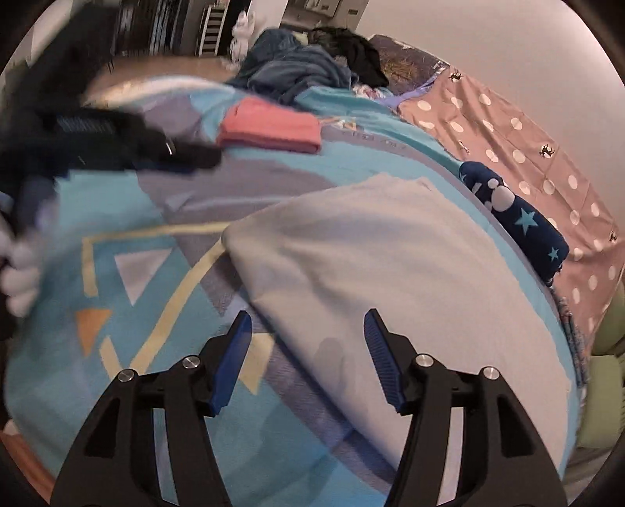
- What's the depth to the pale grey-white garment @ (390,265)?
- about 18.0 centimeters
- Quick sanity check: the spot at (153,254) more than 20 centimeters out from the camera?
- nope
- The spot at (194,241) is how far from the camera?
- about 15.1 centimeters
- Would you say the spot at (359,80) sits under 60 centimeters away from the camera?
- nope
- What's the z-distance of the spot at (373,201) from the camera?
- about 21.3 centimeters
